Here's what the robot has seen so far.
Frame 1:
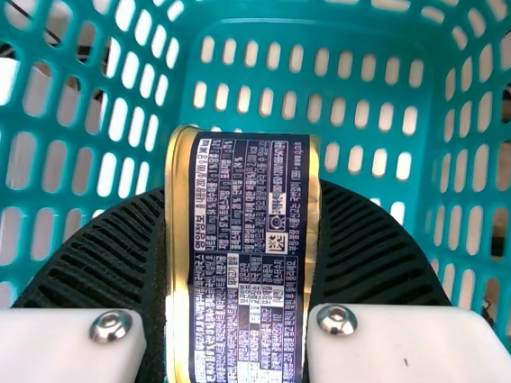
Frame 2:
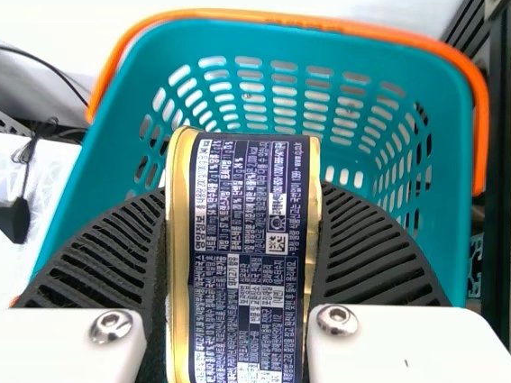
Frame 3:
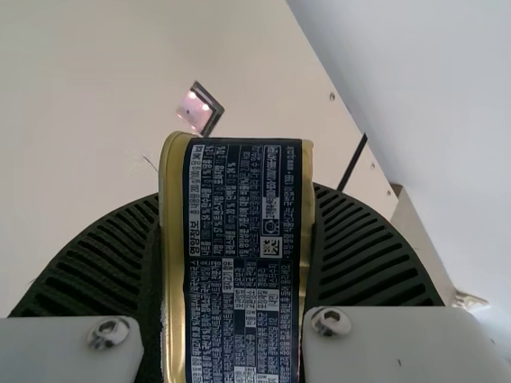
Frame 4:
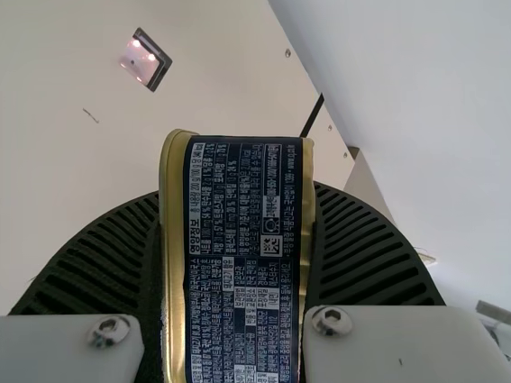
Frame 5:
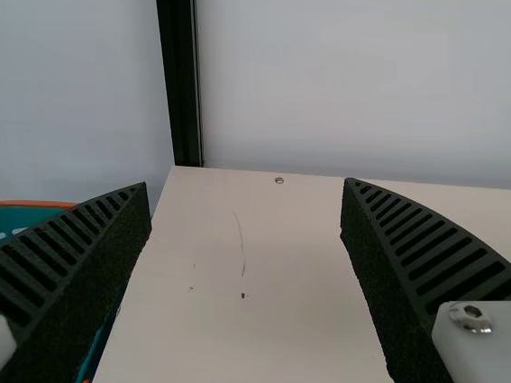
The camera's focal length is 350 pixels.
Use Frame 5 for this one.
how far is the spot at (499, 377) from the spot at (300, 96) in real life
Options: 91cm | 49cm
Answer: 49cm
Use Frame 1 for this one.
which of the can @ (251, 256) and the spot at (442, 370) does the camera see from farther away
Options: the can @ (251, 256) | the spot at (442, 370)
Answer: the can @ (251, 256)
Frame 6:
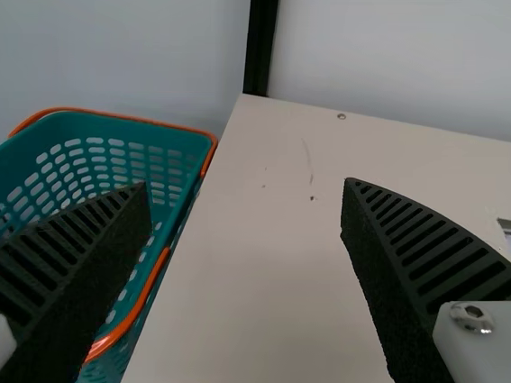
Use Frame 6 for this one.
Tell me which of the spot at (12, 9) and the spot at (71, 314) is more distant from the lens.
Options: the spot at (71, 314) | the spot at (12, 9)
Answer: the spot at (12, 9)
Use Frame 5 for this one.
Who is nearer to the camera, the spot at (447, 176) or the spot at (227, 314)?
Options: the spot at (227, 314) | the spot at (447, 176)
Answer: the spot at (227, 314)
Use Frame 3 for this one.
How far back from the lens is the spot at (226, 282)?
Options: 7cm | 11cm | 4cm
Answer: 11cm
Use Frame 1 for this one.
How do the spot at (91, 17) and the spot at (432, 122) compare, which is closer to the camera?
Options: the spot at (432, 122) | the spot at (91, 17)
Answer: the spot at (91, 17)
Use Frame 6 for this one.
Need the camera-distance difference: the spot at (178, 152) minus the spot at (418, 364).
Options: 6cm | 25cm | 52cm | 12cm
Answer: 52cm
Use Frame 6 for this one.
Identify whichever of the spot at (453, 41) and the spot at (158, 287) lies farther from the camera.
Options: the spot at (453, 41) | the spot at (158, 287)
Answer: the spot at (453, 41)
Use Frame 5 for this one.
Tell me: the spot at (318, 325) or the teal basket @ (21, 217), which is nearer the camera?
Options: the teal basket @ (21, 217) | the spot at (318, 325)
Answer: the spot at (318, 325)
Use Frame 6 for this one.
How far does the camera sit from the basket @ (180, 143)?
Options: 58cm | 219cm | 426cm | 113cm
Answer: 58cm
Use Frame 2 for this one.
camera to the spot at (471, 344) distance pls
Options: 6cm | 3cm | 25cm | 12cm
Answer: 6cm
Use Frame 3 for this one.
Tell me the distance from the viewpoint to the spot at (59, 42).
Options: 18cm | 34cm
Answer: 34cm
